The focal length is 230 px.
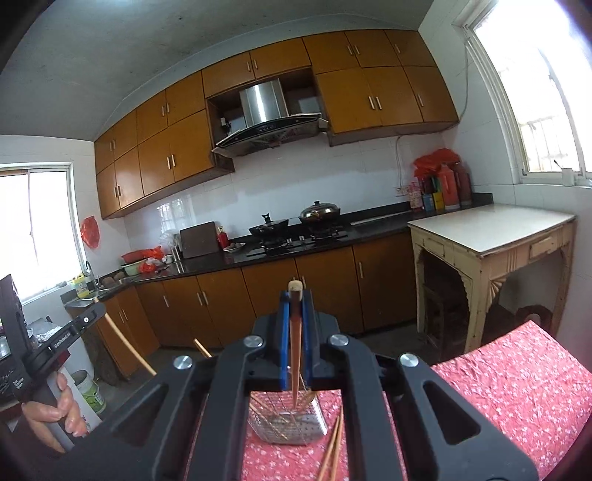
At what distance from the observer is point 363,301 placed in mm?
1450

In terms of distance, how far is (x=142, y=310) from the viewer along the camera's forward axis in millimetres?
1687

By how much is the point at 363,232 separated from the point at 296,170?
0.812m

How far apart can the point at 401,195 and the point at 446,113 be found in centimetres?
85.4

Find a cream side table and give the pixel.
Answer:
[492, 229]

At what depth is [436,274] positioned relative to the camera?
121.3 cm

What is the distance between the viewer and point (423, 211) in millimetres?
1655

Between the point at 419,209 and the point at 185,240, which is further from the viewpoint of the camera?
the point at 185,240

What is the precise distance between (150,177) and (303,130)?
138.5cm

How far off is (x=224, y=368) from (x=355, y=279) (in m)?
1.437

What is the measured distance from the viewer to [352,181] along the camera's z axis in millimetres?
1843

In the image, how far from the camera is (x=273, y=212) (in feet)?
6.447

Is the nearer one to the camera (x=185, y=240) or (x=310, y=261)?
(x=310, y=261)

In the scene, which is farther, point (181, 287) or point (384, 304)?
point (181, 287)

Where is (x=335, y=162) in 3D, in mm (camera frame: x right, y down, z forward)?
(337, -668, 1831)

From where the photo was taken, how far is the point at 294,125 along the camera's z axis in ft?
4.664

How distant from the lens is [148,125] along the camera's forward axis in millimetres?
1575

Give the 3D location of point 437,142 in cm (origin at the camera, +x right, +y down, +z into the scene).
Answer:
(131.9, -91.8, 166.8)
